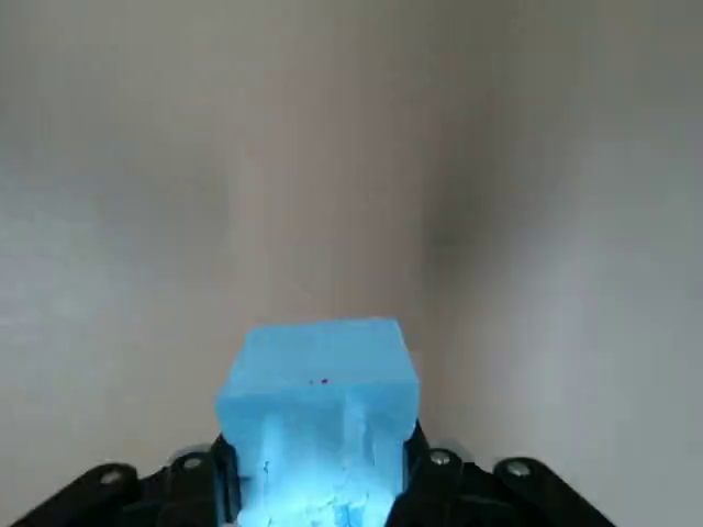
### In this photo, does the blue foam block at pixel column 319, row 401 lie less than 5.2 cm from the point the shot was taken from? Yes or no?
No

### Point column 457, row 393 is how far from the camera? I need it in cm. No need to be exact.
29 cm

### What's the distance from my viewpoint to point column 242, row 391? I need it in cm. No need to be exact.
12 cm

